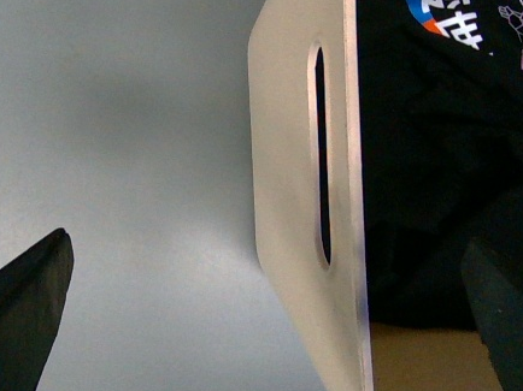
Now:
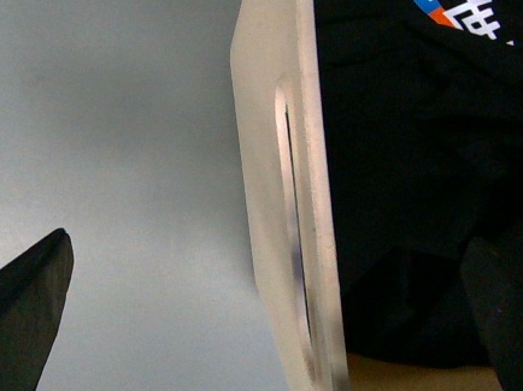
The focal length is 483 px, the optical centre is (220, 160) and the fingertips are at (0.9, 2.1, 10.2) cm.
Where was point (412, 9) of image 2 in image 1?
[409, 18]
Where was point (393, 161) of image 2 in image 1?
[385, 148]
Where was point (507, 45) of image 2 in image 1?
[488, 55]
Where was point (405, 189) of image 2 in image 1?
[394, 173]
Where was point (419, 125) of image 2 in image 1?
[410, 117]
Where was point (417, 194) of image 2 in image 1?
[405, 177]
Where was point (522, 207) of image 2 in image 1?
[493, 192]
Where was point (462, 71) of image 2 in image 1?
[448, 74]
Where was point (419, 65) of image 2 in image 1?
[413, 66]
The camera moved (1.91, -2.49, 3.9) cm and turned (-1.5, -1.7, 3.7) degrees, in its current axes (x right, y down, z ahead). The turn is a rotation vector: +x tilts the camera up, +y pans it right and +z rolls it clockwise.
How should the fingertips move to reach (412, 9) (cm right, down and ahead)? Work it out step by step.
Same point in image 1: (409, 18)
Lens distortion: small
With the camera's turn undone = (409, 18) rotated by (1.5, 1.7, -3.7) degrees = (417, -10)
Parallax in y = -10 - 9 = -19 px
Pixels from centre = -10 - 160 = -170 px
Depth = (focal length * move down - pixels from centre * move ahead) / parallax = (483 * (-2.49) - (-170) * 3.9) / (-19) = (-1202.67 - (-663)) / (-19) = -539.67 / (-19) = 28.4 cm
Right of the camera: about 11.4 cm
Down from the camera: about -9.0 cm
From the fingertips = (right, down, depth) - fingertips = (11.4, -9.0, 28.4) - (0.9, 2.1, 10.2) = (10.5, -11.1, 18.2) cm
Would closing now pinch that exact spot? no
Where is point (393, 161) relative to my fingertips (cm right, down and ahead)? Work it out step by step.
Same point in image 1: (385, 148)
Lens distortion: small
With the camera's turn undone = (385, 148) rotated by (1.5, 1.7, -3.7) degrees = (400, 124)
Parallax in y = 124 - 161 = -37 px
Pixels from centre = 124 - 160 = -36 px
Depth = (focal length * move down - pixels from centre * move ahead) / parallax = (483 * (-2.49) - (-36) * 3.9) / (-37) = (-1202.67 - (-140.4)) / (-37) = -1062.27 / (-37) = 28.7 cm
Right of the camera = (x - centre x) * depth / focal length = (393 - 220) * 28.7 / 483 = 10.3 cm
Down from the camera = (y - centre y) * depth / focal length = (161 - 160) * 28.7 / 483 = 0.1 cm
From the fingertips = (right, down, depth) - fingertips = (10.3, 0.1, 28.7) - (0.9, 2.1, 10.2) = (9.4, -2.0, 18.5) cm
Would closing now pinch that exact spot? no
